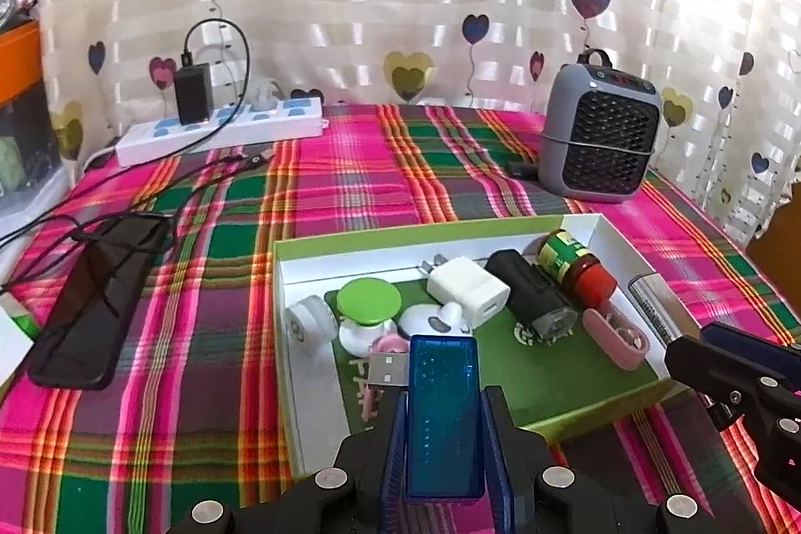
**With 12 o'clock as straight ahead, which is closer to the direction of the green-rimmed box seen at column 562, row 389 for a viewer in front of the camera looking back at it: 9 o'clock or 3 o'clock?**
9 o'clock

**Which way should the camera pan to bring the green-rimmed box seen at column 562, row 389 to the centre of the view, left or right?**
Right

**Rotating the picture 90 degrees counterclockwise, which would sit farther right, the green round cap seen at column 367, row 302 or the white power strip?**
The green round cap

